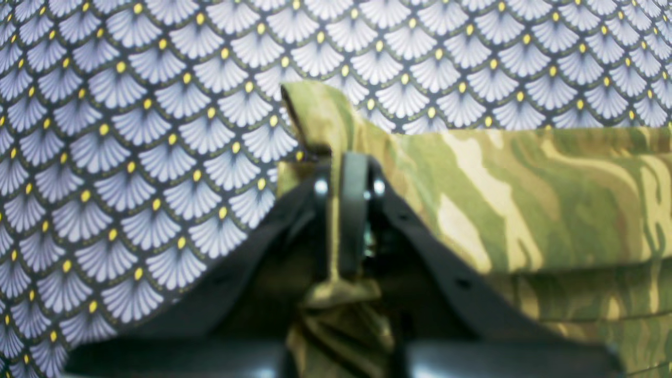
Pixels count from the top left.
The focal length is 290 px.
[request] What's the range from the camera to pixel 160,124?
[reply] Roughly 17.3 centimetres from the viewpoint.
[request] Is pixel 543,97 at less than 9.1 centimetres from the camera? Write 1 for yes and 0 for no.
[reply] 0
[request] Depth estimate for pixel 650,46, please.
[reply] 19.0 centimetres, roughly.
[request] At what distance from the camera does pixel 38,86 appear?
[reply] It's roughly 17.2 centimetres from the lens.
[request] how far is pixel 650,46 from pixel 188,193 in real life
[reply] 32.0 centimetres
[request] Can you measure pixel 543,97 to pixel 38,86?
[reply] Straight line: 31.8 centimetres.
